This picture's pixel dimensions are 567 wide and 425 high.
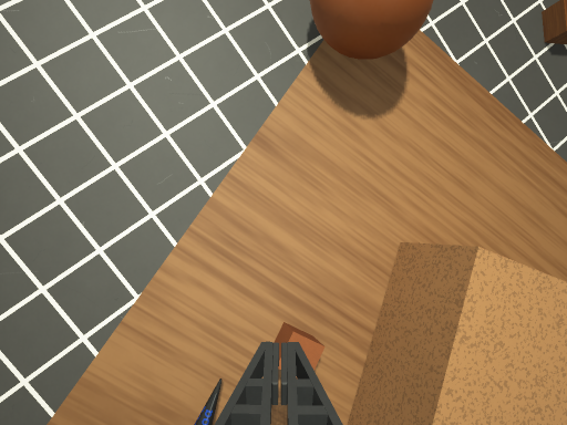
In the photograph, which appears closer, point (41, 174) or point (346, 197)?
point (41, 174)

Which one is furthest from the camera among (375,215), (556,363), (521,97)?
(521,97)

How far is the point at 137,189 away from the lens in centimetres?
18.9

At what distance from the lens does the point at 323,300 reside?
212mm

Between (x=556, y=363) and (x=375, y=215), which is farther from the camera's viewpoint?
(x=375, y=215)

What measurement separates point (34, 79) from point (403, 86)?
21.5 centimetres

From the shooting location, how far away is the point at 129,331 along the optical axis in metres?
0.18

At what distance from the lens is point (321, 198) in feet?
0.70

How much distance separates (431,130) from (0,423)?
11.50 inches

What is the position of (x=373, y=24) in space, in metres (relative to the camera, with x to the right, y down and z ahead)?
(0.045, -0.093, 0.174)

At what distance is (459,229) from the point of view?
23.8 cm

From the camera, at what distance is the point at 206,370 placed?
0.19 meters

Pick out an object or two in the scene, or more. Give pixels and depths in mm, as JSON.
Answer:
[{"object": "block", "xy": [306, 342], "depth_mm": 187}]

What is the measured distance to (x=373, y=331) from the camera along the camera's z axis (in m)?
0.22

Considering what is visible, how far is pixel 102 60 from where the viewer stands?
188mm

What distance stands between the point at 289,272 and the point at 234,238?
3.9 cm

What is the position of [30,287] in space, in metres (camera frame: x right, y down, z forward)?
(-0.126, 0.037, 0.175)

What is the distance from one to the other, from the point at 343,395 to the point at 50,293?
0.567 feet
